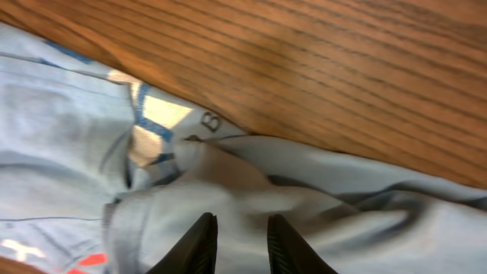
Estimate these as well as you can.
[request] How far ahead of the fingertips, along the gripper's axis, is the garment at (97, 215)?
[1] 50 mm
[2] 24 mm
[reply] 1
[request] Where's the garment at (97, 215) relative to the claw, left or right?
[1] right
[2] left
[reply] 2
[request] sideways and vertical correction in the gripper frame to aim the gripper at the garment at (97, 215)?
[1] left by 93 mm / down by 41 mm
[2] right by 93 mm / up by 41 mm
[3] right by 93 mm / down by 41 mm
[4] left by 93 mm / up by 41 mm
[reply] 1
